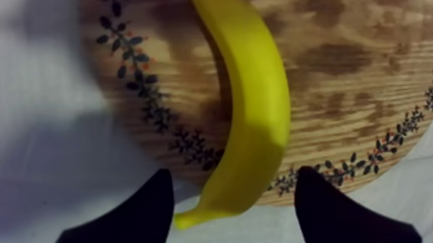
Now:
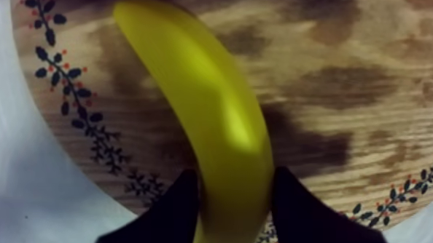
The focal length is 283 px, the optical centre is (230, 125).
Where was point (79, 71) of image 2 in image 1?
[140, 39]
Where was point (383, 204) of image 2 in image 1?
[372, 154]
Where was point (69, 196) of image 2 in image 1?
[101, 169]
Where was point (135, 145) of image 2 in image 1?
[182, 105]
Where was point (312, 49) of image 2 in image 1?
[313, 31]
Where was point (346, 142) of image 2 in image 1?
[340, 102]
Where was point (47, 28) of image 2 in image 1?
[114, 1]
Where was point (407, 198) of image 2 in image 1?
[389, 149]
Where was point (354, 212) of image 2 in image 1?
[351, 160]
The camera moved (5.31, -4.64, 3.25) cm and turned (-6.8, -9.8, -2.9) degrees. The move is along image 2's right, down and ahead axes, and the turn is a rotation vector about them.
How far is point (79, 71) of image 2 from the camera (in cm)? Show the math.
Match in image 1: (140, 39)
Lens distortion: too large to triangulate
Estimated depth ≈ 13.2 cm
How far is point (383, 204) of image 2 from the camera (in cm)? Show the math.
Match in image 1: (372, 154)
Lens distortion: too large to triangulate
Estimated depth ≈ 16.4 cm
